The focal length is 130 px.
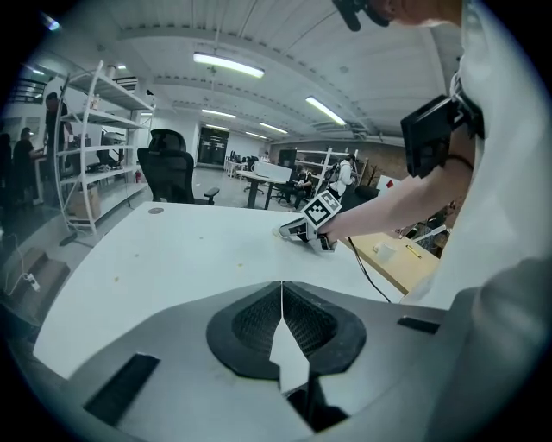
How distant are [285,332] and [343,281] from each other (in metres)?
0.210

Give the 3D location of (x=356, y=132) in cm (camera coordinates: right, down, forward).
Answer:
(222.4, -250.2, 300.9)

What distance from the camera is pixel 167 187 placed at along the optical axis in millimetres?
765

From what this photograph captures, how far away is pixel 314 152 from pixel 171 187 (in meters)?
4.500

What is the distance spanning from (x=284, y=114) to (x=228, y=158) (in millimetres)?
3421

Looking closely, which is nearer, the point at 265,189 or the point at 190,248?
the point at 190,248

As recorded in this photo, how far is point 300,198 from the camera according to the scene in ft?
10.238

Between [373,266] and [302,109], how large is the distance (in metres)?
4.342

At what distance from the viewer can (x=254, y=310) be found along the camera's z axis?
0.072 m

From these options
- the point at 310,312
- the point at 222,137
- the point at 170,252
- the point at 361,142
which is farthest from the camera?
the point at 222,137

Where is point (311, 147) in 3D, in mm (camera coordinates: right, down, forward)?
(1341, -2974, 4873)

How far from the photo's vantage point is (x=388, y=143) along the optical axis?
8.186 ft

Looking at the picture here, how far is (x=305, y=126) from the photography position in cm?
412.0

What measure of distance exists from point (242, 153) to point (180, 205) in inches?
248.39

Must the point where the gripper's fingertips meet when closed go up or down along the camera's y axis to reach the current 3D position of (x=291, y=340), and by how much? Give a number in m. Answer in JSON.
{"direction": "down", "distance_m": 0.130}

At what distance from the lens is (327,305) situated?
6.6 cm

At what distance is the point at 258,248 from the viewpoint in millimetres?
355

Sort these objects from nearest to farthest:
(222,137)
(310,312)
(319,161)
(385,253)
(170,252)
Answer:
1. (310,312)
2. (170,252)
3. (385,253)
4. (319,161)
5. (222,137)

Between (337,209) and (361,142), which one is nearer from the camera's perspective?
(337,209)

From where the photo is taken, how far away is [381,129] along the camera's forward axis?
8.212 ft

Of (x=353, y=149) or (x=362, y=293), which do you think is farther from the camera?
(x=353, y=149)

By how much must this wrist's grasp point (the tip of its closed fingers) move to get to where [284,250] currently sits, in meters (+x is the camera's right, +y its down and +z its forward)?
(0.007, 0.038, 0.264)

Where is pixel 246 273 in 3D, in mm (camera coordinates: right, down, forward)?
(-70, 115, 263)

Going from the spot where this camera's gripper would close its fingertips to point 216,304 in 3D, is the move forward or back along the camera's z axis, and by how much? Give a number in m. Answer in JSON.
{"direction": "forward", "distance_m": 0.066}

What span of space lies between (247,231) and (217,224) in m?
0.104

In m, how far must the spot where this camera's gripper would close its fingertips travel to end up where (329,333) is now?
0.058

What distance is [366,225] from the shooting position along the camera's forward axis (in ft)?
0.862
